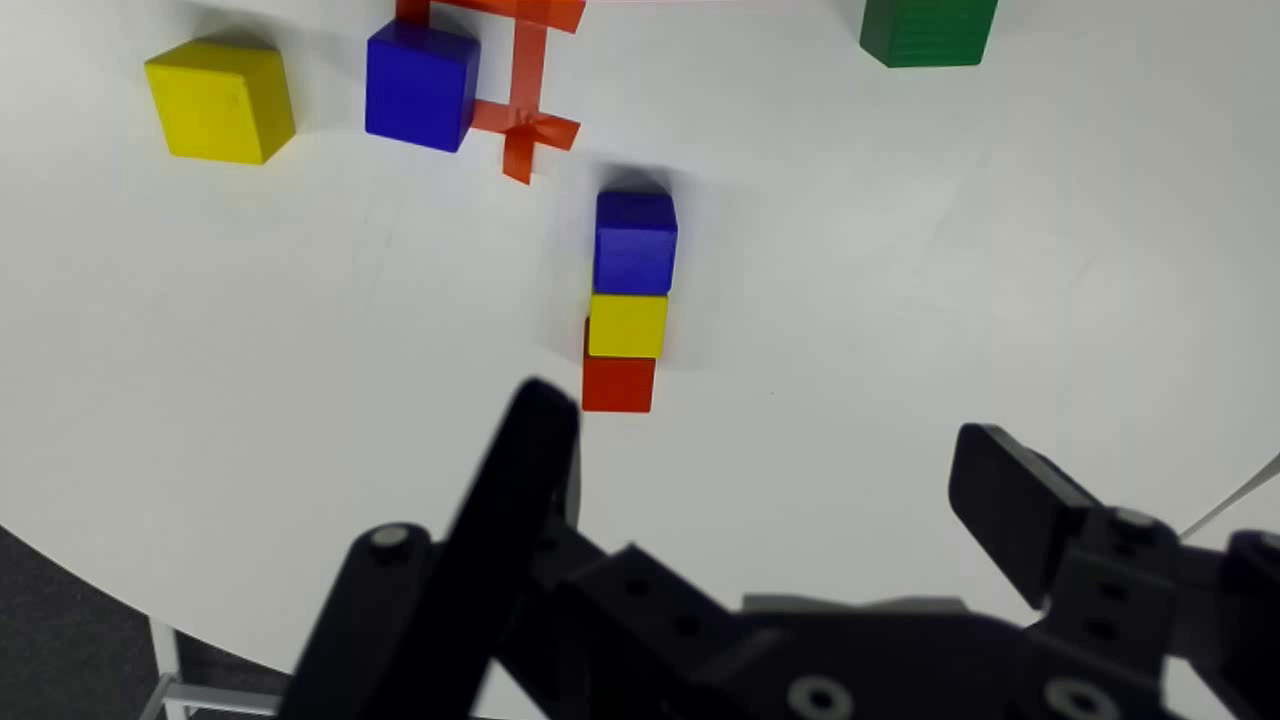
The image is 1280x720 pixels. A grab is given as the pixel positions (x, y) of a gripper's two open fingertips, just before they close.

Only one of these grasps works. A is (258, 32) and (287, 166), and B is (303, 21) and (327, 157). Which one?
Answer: A

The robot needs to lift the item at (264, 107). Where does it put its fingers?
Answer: [[234, 23], [234, 166]]

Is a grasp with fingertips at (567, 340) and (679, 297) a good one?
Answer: Yes

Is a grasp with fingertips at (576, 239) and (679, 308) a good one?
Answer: Yes

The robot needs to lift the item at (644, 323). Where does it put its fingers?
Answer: [[575, 299], [676, 307]]

